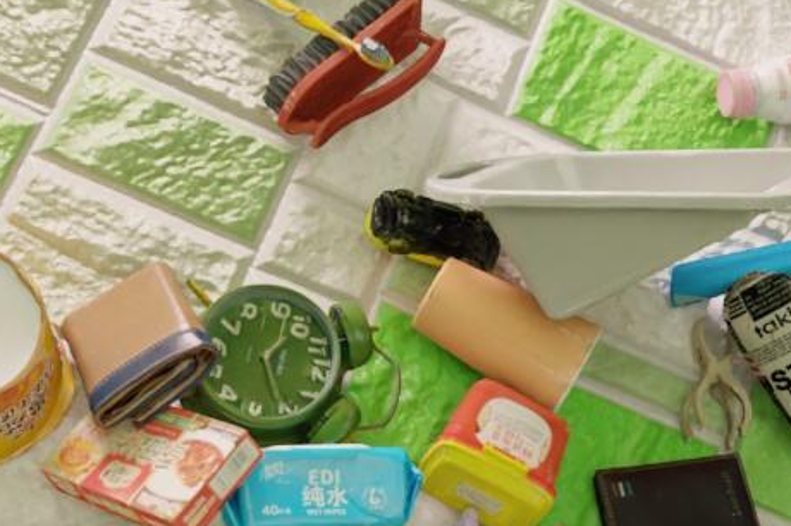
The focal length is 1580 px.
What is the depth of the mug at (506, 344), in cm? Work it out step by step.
Edge pixels: (426, 293), (581, 371)
True size ≈ 12.5 cm
Size in the image = √((581 - 426)² + (371 - 293)²) = 174 px
Depth = focal length · true size / size in the image = 1580 · 12.5 / 174 = 113.5 cm
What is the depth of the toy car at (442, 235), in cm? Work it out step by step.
Edge pixels: (367, 213), (501, 248)
True size ≈ 10.2 cm
Size in the image = √((501 - 367)² + (248 - 213)²) = 138 px
Depth = focal length · true size / size in the image = 1580 · 10.2 / 138 = 116.8 cm
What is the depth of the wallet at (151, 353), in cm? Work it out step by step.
Edge pixels: (91, 417), (215, 341)
True size ≈ 9.6 cm
Size in the image = √((215 - 91)² + (417 - 341)²) = 145 px
Depth = focal length · true size / size in the image = 1580 · 9.6 / 145 = 104.6 cm
